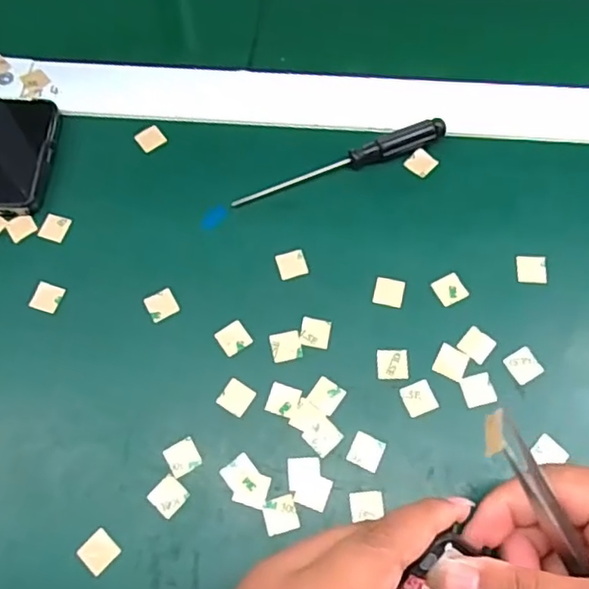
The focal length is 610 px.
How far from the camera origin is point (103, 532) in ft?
0.949

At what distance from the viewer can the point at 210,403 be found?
0.312 meters

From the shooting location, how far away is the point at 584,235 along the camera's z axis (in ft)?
1.131

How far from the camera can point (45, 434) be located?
309mm

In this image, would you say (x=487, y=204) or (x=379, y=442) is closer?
(x=379, y=442)

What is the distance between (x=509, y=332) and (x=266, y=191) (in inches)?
6.20

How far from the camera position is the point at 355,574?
0.216 metres

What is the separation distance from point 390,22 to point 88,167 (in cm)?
21.0

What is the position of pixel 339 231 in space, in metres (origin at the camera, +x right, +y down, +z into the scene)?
(0.026, -0.036, 0.348)

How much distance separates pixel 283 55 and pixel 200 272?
0.166m

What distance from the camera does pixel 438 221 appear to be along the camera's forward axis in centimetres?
34.9

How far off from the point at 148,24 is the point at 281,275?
2.154 feet

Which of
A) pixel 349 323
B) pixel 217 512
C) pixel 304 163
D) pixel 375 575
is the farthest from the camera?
pixel 304 163

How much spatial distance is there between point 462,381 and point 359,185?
0.128m

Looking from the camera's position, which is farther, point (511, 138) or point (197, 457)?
point (511, 138)

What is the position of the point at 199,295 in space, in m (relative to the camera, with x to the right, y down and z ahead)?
(-0.053, 0.001, 0.336)

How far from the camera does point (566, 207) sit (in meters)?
0.352

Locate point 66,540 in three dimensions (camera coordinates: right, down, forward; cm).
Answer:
(-10.8, 11.7, 28.8)

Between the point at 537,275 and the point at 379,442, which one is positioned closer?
the point at 379,442

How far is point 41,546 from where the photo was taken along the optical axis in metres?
0.287

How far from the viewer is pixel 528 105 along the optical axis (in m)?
0.386

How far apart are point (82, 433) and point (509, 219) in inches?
10.26

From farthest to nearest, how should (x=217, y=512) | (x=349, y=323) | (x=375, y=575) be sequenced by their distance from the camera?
(x=349, y=323)
(x=217, y=512)
(x=375, y=575)
